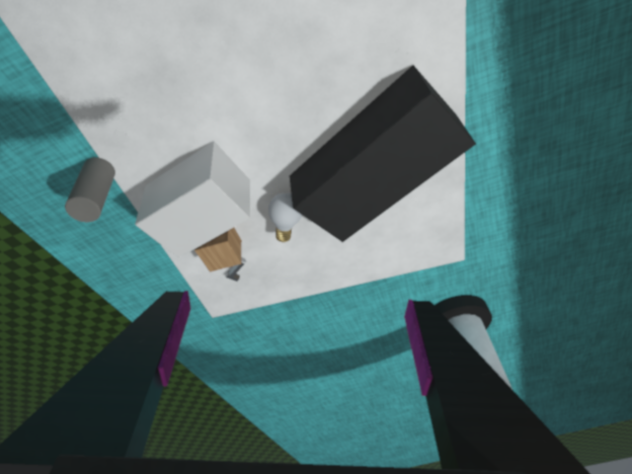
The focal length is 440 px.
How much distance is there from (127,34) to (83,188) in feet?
0.417

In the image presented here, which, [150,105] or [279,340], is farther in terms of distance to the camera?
[279,340]

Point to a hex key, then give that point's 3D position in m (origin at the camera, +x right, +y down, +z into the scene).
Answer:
[234,270], at (-0.094, 0.039, 0.505)

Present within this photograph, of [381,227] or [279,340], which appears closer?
[381,227]

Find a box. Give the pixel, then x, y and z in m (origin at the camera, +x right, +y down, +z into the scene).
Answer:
(194, 201), at (-0.101, -0.030, 0.366)

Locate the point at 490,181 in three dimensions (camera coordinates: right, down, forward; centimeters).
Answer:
(18.2, -5.8, 46.6)

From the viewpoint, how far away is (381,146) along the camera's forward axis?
14.05 inches

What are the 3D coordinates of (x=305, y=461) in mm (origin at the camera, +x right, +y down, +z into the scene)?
(-24, 499, 980)

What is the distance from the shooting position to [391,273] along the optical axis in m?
0.552

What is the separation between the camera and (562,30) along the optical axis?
362 mm

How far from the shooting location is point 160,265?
1.641 ft

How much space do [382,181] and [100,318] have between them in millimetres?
1731

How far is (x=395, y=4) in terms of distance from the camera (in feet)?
1.085

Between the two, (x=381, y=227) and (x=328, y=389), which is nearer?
(x=381, y=227)

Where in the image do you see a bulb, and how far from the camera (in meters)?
(283, 216), 0.421 meters

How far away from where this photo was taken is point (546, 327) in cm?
68.3

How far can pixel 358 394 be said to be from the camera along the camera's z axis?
777 millimetres

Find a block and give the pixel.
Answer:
(221, 251)

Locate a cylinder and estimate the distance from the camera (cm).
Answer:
(90, 189), 36.1 cm

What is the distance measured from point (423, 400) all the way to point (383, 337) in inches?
9.67

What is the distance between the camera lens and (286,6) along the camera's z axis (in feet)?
1.059

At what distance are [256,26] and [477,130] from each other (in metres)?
0.224
